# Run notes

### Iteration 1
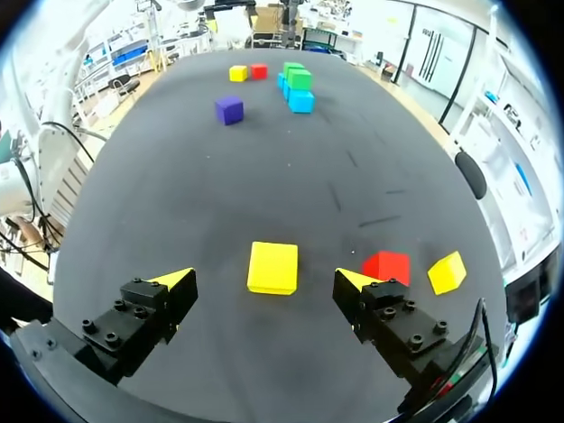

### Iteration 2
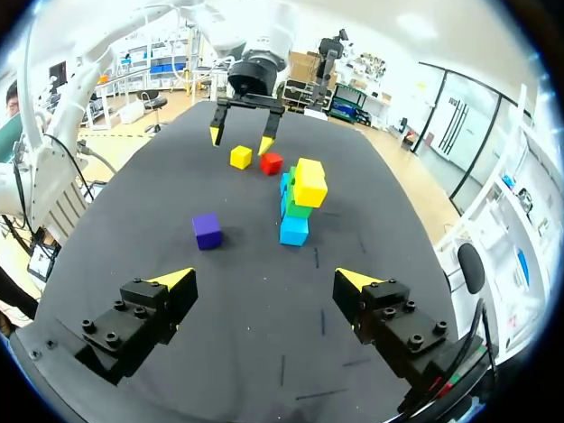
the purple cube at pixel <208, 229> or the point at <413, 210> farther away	the point at <413, 210>
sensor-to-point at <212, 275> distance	19.9cm
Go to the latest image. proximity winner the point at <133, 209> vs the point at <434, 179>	the point at <133, 209>
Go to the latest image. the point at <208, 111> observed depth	53.1cm
